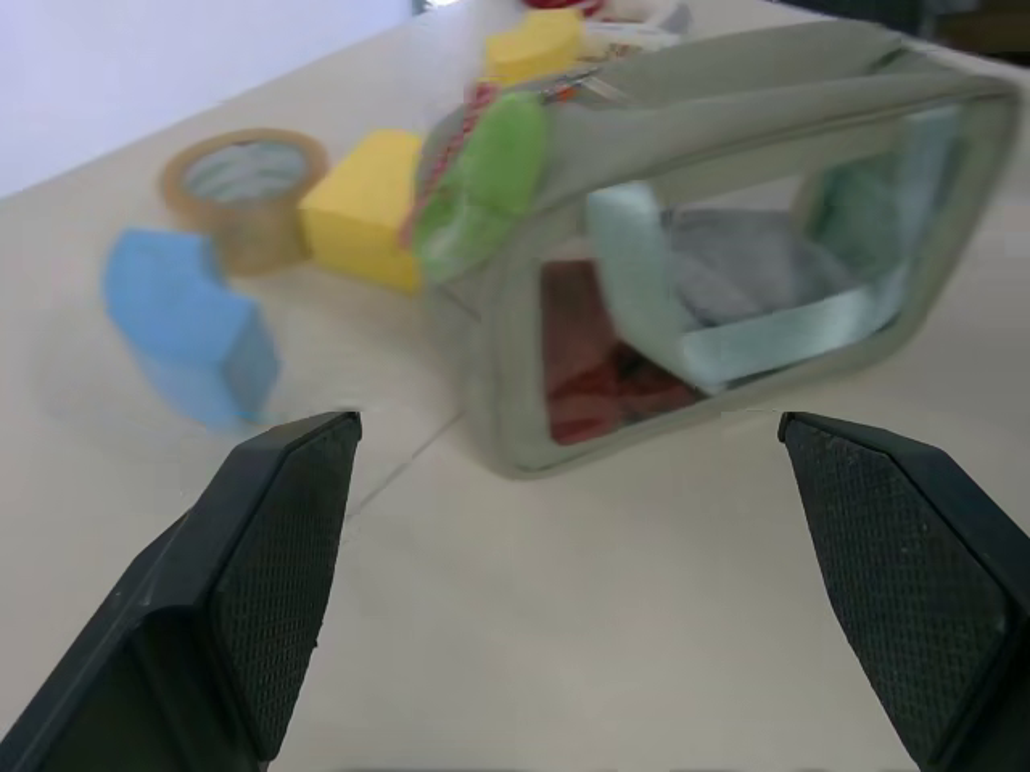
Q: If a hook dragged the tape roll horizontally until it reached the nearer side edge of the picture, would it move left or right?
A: left
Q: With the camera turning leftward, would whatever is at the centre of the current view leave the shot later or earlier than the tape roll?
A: earlier
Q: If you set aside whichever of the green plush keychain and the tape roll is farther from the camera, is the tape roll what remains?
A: no
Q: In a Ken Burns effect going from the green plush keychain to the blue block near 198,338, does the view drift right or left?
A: left
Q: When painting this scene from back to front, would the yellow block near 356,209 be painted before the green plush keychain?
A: yes
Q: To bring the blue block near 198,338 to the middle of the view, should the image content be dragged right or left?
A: right
